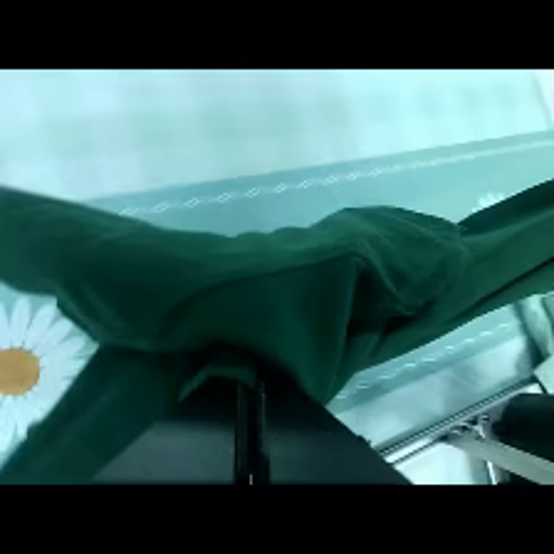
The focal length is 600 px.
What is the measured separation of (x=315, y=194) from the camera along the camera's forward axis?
0.652 m

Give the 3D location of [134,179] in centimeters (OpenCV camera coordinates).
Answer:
(-11.6, -10.1, 55.8)

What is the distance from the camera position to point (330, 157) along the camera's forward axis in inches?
26.49

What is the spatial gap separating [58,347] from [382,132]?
1.488 ft

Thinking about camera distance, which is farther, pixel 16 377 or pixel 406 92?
pixel 406 92

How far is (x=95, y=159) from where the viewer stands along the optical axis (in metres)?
0.545

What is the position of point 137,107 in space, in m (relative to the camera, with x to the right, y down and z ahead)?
(-0.117, -0.174, 0.576)

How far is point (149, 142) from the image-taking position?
57.4 centimetres

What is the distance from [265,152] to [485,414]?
0.398m

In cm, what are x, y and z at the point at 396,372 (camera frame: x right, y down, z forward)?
(15.4, 9.5, 65.9)

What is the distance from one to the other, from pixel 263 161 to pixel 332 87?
0.474 ft

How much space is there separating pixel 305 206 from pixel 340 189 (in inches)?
2.14

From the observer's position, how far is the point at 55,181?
1.717 ft

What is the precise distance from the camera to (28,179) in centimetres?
51.3

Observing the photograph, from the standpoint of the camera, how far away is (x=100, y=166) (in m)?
0.545

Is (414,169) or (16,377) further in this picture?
(414,169)

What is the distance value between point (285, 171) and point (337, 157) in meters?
0.076

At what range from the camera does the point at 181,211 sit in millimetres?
574

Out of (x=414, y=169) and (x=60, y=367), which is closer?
(x=60, y=367)

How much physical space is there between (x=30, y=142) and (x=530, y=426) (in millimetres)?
597

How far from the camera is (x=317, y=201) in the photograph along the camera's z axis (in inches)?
25.65
